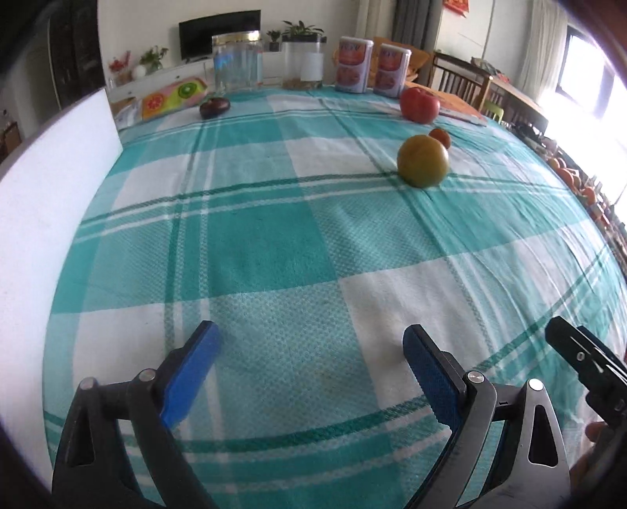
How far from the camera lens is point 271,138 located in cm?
23.8

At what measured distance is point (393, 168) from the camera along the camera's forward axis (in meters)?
0.21

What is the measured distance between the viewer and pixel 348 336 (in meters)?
0.12

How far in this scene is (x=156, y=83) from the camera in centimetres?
163.5

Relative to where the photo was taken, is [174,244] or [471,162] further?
[471,162]

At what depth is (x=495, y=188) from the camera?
22.8 cm

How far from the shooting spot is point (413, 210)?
0.18 meters

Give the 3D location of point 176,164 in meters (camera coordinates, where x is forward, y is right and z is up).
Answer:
(0.204, -0.135, 0.095)

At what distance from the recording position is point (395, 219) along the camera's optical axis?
0.560ft

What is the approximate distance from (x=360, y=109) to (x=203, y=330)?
371 millimetres

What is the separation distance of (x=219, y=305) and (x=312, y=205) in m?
0.10

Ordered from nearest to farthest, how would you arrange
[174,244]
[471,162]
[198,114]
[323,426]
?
[323,426]
[174,244]
[471,162]
[198,114]

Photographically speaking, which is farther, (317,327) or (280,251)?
(280,251)

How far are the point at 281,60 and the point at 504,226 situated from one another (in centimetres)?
45.9

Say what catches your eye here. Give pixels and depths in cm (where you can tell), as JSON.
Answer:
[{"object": "fruit-print packet", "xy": [173, 96], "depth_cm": 28.8}, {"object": "clear container", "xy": [303, 63]}, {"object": "red apple", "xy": [419, 105], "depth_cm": 28.9}, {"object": "dark purple fruit", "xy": [214, 107], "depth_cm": 26.9}, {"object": "teal checked tablecloth", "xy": [274, 243], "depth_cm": 15.0}, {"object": "glass jar", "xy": [237, 61]}]

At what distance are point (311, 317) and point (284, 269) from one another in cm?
3.3

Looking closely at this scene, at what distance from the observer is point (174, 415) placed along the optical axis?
0.06 metres

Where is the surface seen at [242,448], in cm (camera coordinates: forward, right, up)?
(8.1, -3.0, -8.5)
